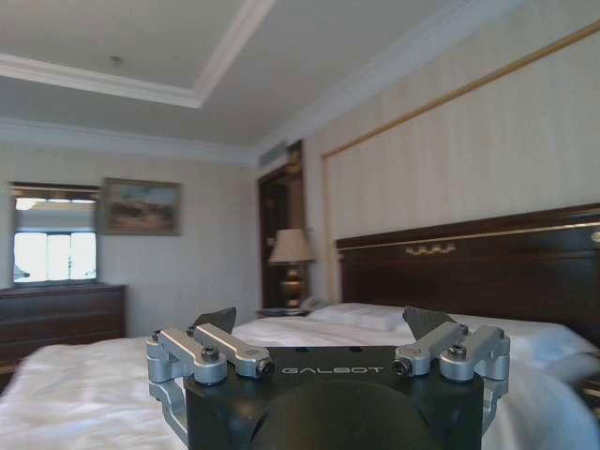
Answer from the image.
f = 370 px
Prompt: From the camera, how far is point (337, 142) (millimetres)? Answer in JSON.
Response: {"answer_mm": 3239}

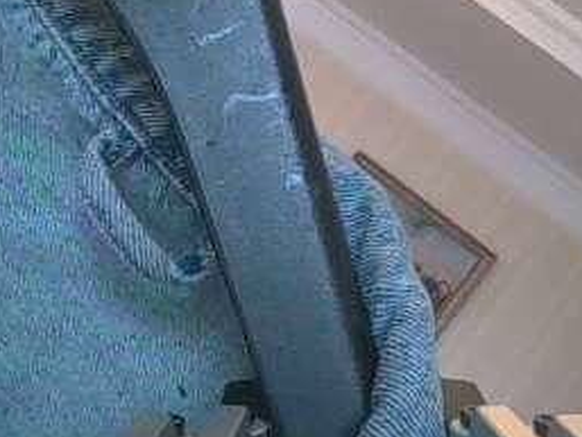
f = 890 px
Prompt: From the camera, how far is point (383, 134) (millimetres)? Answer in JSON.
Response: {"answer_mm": 4145}

